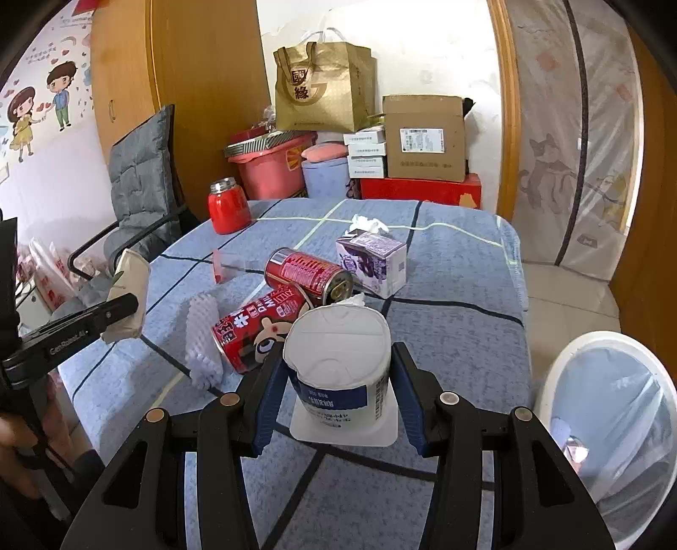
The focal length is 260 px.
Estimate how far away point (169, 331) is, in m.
0.266
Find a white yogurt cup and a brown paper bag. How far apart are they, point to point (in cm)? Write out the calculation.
White yogurt cup: at (337, 348), depth ≈ 10.7 cm
Brown paper bag: at (325, 84), depth ≈ 60.3 cm
Offset in the image plane ≈ 61.7 cm
Depth offset = 60.3 - 10.7 = 49.6 cm
Straight-line distance = sqrt(offset in the image plane^2 + depth offset^2) = sqrt(61.7^2 + 49.6^2) = 79.2 cm
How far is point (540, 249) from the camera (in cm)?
102.2
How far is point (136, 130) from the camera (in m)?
0.475
